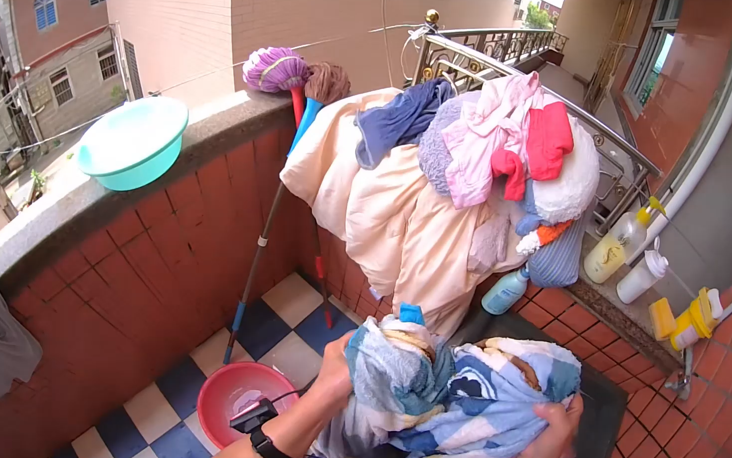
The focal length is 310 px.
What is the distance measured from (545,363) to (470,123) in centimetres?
48.0

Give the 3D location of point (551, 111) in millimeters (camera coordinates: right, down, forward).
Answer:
(391, -234, 516)

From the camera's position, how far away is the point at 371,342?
1.252ft

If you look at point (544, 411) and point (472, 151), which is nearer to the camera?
point (544, 411)

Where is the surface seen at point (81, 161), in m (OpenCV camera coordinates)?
(-0.711, -0.151, 0.499)

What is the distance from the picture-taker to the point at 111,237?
24.30 inches

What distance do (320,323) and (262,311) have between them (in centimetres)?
29.8

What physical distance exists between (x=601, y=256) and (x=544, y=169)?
29.7 centimetres

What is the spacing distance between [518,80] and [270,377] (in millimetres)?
1386

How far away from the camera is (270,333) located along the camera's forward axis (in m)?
1.40

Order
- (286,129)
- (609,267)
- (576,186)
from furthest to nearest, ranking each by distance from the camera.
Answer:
(286,129), (609,267), (576,186)

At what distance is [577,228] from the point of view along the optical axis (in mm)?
577

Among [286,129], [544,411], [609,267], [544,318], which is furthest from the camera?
[286,129]

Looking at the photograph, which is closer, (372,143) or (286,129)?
(372,143)

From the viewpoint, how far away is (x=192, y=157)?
0.72m

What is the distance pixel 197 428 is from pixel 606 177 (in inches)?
100.09

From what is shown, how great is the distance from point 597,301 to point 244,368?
1.28 metres

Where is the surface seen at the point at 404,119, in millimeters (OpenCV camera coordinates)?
(97, -270, 723)

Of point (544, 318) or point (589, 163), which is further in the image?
point (544, 318)

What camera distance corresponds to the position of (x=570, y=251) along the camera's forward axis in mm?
562

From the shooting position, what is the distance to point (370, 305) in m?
1.43

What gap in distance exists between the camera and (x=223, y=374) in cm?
105.5

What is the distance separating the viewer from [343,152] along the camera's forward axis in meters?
0.84
